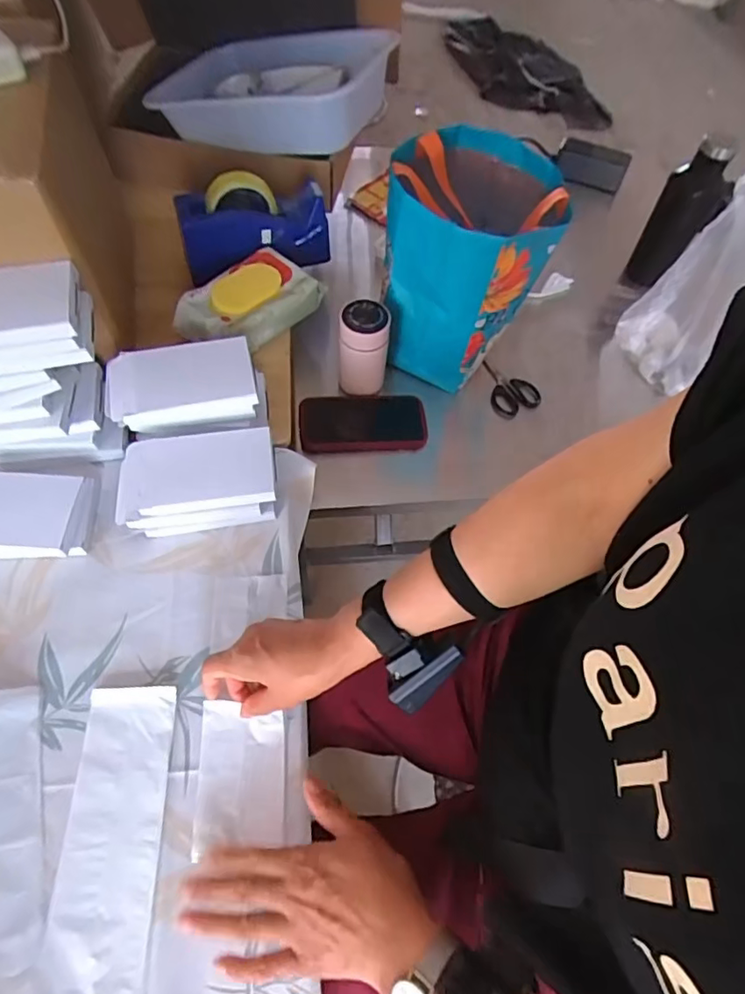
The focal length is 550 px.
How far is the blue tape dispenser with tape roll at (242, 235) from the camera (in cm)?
77.4
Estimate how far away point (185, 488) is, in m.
0.574
